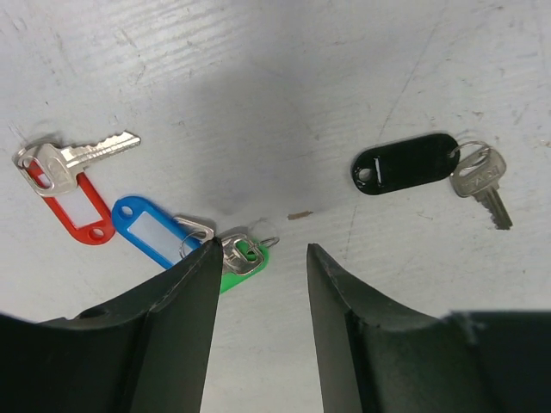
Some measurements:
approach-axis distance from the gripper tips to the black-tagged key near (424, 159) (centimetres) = 3
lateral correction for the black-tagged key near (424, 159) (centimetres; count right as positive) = 7
